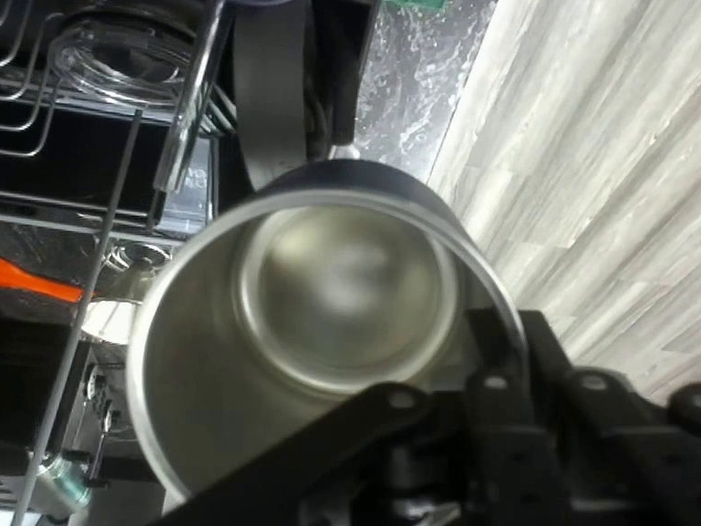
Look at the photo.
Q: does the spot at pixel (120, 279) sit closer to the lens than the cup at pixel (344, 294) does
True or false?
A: false
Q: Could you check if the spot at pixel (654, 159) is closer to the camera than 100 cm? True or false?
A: false
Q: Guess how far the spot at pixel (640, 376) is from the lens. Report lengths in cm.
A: The depth is 292.7 cm.
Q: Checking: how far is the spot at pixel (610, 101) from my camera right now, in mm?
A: Roughly 1606 mm.
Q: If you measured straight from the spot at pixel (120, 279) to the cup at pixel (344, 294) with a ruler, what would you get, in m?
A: Around 0.526 m.
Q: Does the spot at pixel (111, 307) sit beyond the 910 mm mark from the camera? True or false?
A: false
